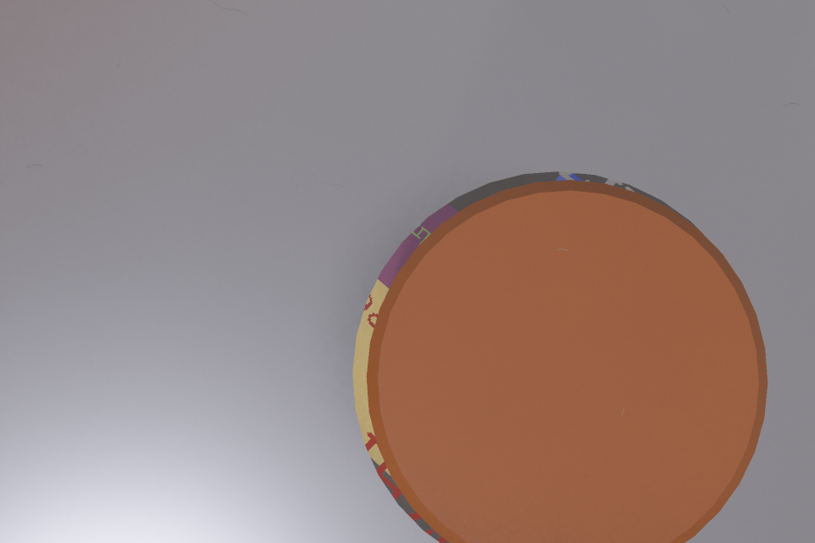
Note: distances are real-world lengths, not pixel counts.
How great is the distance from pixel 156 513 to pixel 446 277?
0.518 feet

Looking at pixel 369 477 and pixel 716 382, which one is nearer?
pixel 716 382

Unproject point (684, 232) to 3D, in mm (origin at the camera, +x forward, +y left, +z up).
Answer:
(269, -48, 7)

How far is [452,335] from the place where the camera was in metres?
0.269

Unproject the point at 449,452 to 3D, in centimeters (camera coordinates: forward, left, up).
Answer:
(26.8, -0.7, -3.1)

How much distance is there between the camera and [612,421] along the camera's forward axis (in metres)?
0.268

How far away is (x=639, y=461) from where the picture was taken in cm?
26.8

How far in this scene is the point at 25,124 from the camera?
1.307ft

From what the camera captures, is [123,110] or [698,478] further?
[123,110]

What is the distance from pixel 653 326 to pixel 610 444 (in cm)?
2.2

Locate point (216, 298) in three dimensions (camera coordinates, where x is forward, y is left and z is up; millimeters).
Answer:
(398, 49, -7)

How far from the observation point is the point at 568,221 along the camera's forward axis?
0.269 m

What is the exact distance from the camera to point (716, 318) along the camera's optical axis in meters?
0.269

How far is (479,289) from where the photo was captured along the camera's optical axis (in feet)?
0.882

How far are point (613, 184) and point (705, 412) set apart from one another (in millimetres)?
47

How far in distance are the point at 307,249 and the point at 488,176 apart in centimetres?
5.0

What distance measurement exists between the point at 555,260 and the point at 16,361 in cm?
18.1

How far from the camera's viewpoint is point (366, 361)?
286 millimetres

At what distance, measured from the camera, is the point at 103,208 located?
1.306ft

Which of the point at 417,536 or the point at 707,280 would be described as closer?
the point at 707,280
